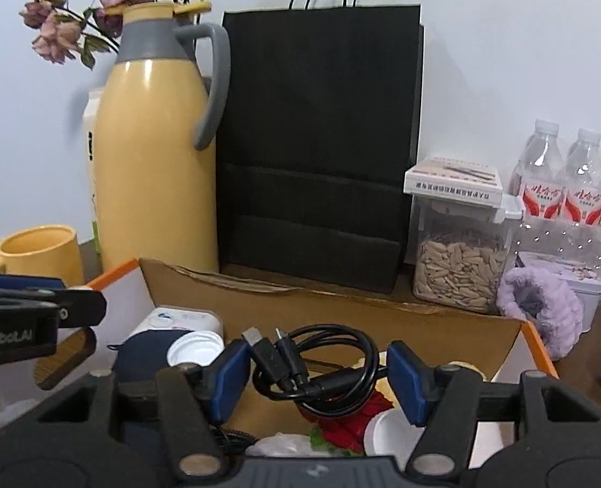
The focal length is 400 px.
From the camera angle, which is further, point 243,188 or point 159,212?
point 243,188

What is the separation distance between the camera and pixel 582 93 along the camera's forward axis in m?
0.397

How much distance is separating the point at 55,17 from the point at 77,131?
363 millimetres

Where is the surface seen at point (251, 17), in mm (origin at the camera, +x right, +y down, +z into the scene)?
(-64, -280, 433)

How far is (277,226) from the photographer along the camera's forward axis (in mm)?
483

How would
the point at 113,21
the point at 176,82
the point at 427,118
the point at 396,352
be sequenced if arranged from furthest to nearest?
the point at 427,118 > the point at 113,21 > the point at 176,82 > the point at 396,352

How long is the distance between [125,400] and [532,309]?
35.6 cm

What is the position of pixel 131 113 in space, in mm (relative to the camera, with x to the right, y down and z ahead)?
(-164, -126, 344)

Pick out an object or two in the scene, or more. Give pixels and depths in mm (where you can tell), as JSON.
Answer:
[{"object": "coiled black rubbery cable", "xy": [318, 372]}, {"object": "matte black paper bag", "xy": [318, 148], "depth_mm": 443}]

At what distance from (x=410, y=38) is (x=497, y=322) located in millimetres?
288

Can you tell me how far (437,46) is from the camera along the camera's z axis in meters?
0.452

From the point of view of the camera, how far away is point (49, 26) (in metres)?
0.384

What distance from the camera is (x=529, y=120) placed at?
0.438 m

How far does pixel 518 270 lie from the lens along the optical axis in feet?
1.073

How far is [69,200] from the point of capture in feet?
2.559

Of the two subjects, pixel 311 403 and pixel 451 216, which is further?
pixel 451 216

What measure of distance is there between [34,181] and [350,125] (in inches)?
32.09

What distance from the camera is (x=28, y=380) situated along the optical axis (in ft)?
0.665
